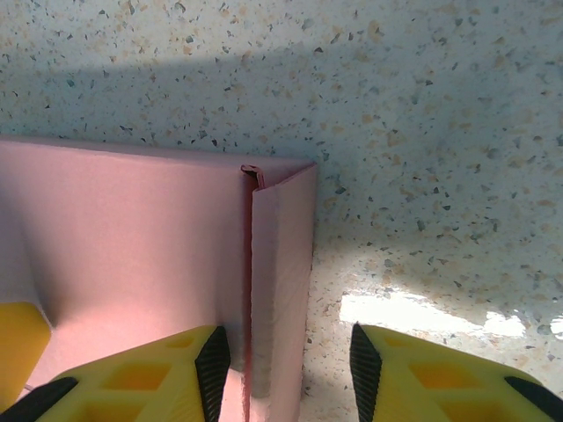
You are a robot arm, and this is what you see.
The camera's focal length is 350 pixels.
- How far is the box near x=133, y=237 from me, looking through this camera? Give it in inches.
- 3.8 inches
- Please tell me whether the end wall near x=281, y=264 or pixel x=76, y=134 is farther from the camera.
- Pixel x=76, y=134
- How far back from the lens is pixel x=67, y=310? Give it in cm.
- 11.8 centimetres
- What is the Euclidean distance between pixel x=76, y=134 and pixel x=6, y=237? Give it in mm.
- 53 millimetres
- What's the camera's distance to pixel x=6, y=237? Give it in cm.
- 12.2 centimetres
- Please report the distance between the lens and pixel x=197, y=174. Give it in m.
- 0.082 metres
